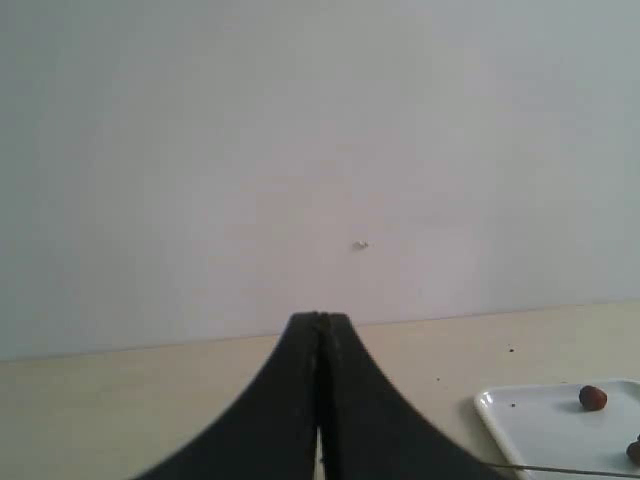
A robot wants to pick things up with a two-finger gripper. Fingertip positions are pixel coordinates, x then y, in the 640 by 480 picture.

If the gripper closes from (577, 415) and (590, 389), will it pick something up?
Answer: Yes

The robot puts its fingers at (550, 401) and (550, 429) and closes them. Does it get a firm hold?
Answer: No

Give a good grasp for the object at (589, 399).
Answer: [[571, 413], [612, 393]]

